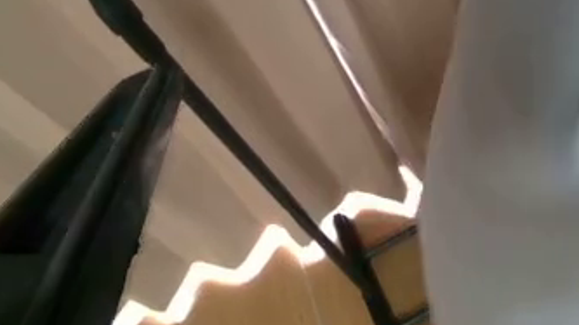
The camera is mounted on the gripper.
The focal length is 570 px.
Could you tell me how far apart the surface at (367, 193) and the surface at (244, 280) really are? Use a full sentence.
The estimated distance from the surface at (244, 280) to the surface at (367, 193) is 0.347 m.
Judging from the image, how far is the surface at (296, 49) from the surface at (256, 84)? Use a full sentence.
The surface at (296, 49) and the surface at (256, 84) are 0.112 m apart.
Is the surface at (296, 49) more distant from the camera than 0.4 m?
Yep
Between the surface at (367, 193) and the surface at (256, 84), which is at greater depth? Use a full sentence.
Of the surface at (367, 193) and the surface at (256, 84), the one sitting further away is the surface at (367, 193).
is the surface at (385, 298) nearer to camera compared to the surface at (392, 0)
Nope
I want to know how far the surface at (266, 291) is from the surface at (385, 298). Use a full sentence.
The surface at (266, 291) and the surface at (385, 298) sit about 0.278 m from each other.
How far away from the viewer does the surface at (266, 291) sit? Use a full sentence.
Looking through the camera, the surface at (266, 291) is about 1.301 m away.
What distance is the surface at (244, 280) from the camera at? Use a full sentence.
The surface at (244, 280) lies at roughly 1.338 m from the camera.
